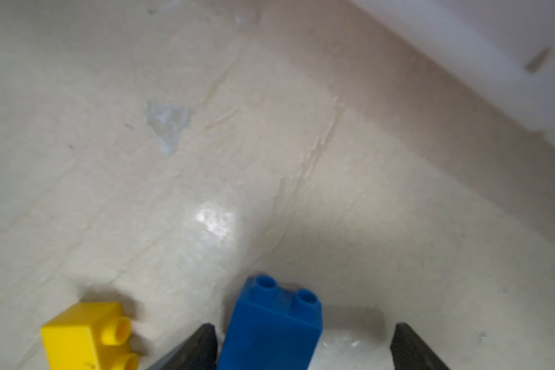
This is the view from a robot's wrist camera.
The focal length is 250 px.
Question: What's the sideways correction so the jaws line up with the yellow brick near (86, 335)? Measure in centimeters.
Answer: Left: 7.8 cm

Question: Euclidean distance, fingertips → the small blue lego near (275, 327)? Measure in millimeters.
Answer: 19 mm

